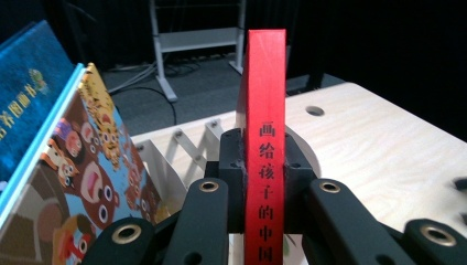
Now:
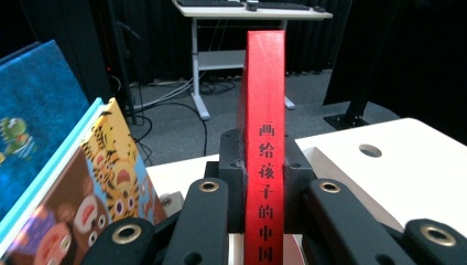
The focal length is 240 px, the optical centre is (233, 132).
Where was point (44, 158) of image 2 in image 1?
[55, 98]
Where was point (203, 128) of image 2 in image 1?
[171, 110]
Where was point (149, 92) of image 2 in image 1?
[111, 78]
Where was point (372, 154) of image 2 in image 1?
[317, 114]
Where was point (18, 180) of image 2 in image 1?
[44, 107]
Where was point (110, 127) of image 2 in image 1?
[93, 82]
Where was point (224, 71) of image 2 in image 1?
[188, 52]
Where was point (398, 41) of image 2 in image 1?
[346, 15]
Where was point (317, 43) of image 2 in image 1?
[277, 20]
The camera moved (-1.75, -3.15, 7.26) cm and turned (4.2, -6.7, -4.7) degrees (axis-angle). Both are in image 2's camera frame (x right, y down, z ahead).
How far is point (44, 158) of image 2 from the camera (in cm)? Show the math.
Same point in image 1: (55, 98)
Lens distortion: small
Without the rotation = (55, 98) rotated by (-4.2, 6.7, 4.7) degrees = (99, 105)
Parallax in x = 99 − 44 = 55 px
Pixels from centre = 99 − 233 = -134 px
Depth = (focal length × move right − pixels from centre × move ahead) / parallax = (240 × (-1.75) − (-134) × 7.26) / 55 = (-420 − (-972.84)) / 55 = 552.84 / 55 = 10.1 cm
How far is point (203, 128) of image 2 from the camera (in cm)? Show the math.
Same point in image 1: (171, 110)
Lens distortion: small
Without the rotation = (171, 110) rotated by (-4.2, 6.7, 4.7) degrees = (202, 124)
Parallax in y = 124 − 128 = -4 px, too small to triangulate
Depth by eye ≈ 174.5 cm
